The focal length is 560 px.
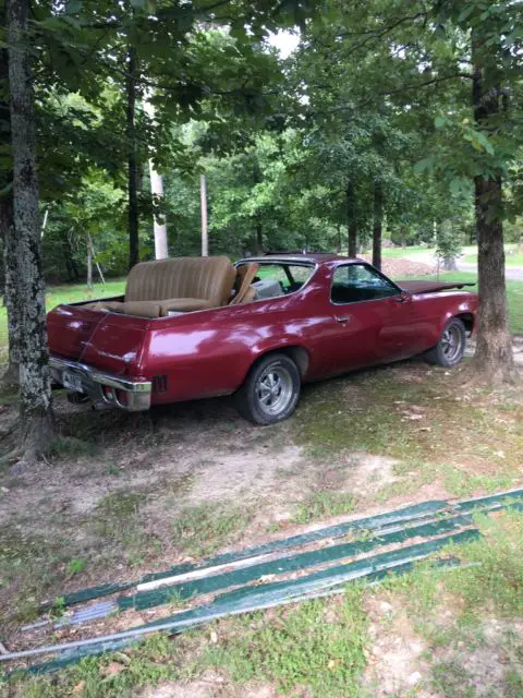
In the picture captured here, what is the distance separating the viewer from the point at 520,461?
429 centimetres

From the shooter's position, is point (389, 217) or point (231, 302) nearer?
point (231, 302)

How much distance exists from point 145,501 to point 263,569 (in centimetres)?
119

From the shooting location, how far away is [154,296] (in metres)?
6.01

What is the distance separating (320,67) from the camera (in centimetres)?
734

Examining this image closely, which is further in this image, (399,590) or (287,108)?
(287,108)

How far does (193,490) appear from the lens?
400 cm

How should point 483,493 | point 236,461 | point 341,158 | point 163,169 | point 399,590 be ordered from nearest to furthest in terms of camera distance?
point 399,590
point 483,493
point 236,461
point 163,169
point 341,158

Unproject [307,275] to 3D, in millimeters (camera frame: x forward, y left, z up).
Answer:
(5844, -482, 765)

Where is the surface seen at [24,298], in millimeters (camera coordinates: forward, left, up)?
(4352, 1836, 392)

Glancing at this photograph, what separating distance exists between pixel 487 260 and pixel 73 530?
4818 mm

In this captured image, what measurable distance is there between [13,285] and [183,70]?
3167 millimetres

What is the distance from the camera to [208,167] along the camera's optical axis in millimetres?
25922

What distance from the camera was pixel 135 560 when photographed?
3.12 meters

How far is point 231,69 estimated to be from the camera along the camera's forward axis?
5.58 m

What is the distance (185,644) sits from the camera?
2445mm

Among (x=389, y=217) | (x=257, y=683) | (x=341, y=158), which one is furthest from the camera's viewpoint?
(x=389, y=217)

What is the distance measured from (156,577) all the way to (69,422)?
2.99 meters

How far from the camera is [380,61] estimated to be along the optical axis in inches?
258

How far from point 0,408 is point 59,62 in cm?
365

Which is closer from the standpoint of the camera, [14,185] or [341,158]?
[14,185]

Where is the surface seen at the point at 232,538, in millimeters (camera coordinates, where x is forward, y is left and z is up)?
(3316, 170, -1116)

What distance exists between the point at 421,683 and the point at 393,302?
4521 millimetres
